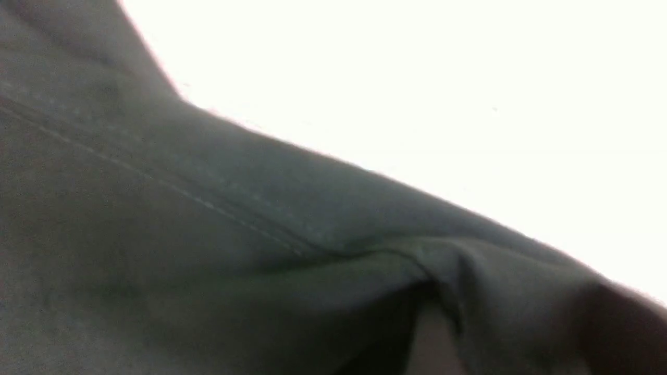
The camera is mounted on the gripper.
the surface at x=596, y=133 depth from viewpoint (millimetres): 124
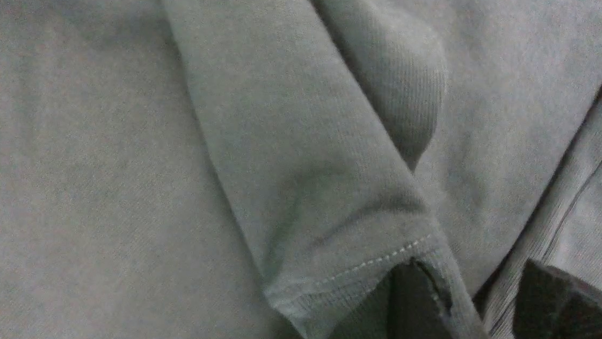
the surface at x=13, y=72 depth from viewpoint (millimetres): 122
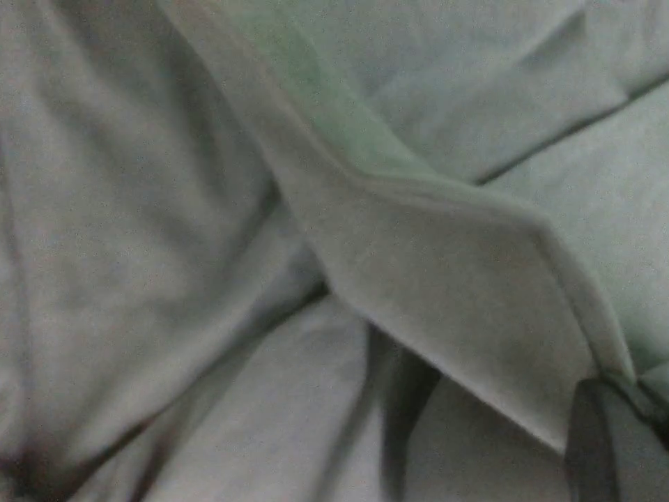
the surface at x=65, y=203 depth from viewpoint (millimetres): 214
